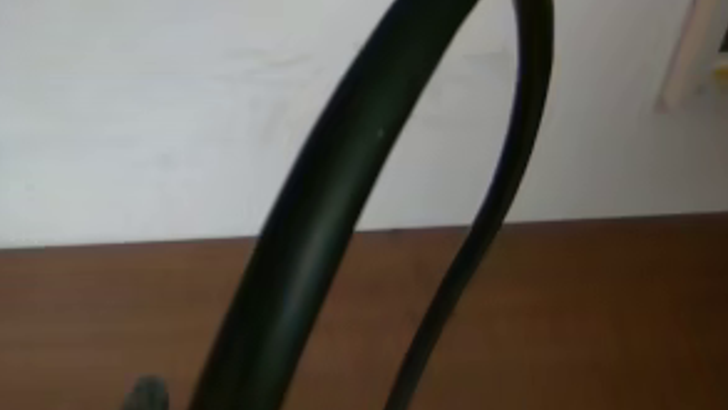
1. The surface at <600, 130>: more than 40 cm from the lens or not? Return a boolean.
True
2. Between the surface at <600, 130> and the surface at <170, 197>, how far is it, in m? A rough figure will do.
Around 0.38 m, point to point.
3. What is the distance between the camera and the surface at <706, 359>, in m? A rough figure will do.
Roughly 0.72 m from the viewpoint.
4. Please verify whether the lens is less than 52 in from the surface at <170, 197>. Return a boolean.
True
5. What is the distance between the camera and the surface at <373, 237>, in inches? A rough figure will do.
Looks like 31 in.
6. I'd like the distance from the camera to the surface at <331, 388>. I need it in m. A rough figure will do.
Maybe 0.66 m.
